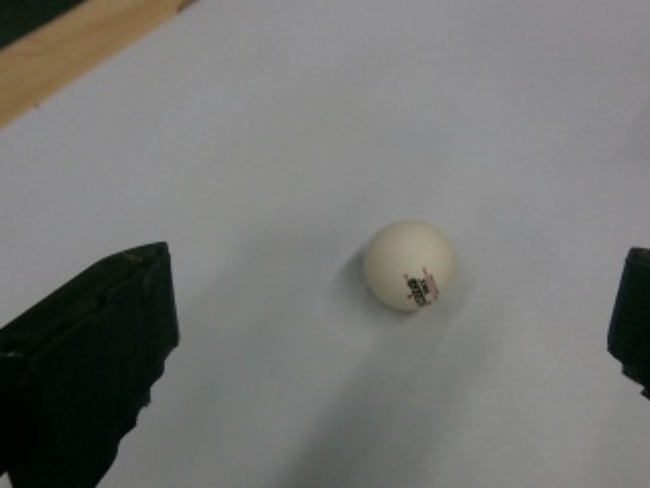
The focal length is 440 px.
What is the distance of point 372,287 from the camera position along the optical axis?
192 mm

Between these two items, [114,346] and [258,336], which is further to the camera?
[258,336]

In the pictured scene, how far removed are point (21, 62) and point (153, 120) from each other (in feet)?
0.478

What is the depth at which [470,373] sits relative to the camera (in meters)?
0.191

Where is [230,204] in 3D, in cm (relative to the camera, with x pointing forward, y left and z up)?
(24.0, 5.0, 2.1)

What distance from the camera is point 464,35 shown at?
30.1cm

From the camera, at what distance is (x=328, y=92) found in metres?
0.279

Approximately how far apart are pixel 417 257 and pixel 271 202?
0.094 metres

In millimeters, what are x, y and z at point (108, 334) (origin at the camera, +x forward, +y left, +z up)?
(68, 33, -14)

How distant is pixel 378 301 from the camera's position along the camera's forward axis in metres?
0.209

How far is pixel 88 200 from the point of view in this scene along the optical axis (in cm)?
24.5

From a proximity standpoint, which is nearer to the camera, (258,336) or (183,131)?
(258,336)

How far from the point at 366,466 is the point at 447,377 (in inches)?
1.99

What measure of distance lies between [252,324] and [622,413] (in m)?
0.166

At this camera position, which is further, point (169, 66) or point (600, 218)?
point (169, 66)

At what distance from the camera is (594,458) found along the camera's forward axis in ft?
0.563

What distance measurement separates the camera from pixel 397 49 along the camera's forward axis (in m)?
0.297
